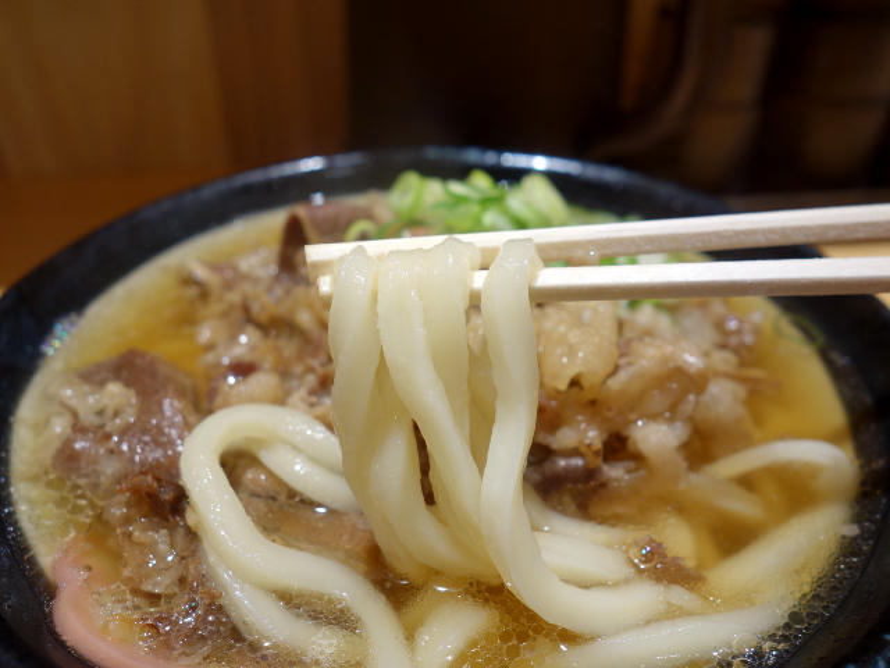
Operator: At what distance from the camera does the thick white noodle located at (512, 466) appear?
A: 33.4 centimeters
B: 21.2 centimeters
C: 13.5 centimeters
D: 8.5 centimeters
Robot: C
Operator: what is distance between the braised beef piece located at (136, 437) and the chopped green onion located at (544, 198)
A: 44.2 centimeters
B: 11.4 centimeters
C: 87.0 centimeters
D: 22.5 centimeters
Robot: B
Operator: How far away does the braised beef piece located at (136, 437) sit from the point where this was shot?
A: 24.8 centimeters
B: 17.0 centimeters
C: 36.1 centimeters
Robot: B
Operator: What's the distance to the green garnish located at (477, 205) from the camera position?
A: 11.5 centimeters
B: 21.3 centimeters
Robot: B
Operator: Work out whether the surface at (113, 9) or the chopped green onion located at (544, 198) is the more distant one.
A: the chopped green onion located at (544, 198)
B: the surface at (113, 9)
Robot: B
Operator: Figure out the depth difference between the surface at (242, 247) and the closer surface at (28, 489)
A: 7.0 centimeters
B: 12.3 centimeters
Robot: A
